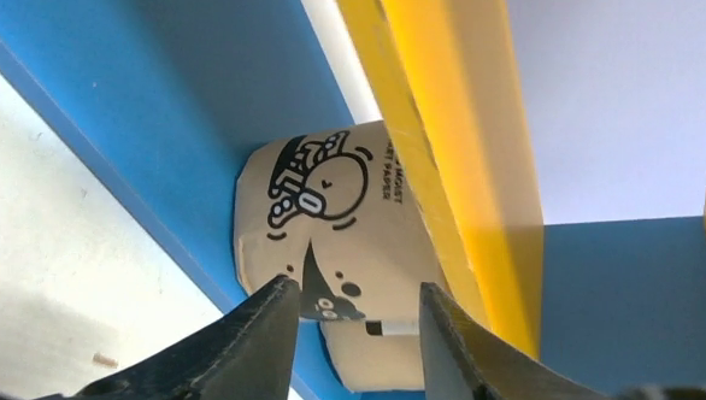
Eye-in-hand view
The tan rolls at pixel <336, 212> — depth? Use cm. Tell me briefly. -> The tan rolls at pixel <336, 212> sits 25.2cm from the camera.
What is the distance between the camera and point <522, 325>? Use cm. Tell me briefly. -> The range from the camera to point <522, 325> is 30.1cm.
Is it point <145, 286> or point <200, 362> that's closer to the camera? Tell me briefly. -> Comparing how far point <145, 286> and point <200, 362> are from the camera, the nearer is point <200, 362>.
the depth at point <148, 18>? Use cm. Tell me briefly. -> Seen from the camera, point <148, 18> lies at a depth of 24.3cm.
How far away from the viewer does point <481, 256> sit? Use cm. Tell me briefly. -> Measured from the camera, point <481, 256> is 22.1cm away.
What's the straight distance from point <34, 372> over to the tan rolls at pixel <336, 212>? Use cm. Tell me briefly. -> As the crow flies, point <34, 372> to the tan rolls at pixel <336, 212> is 13.7cm.
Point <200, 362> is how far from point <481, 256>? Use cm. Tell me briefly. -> The distance separating point <481, 256> and point <200, 362> is roughly 15.8cm.
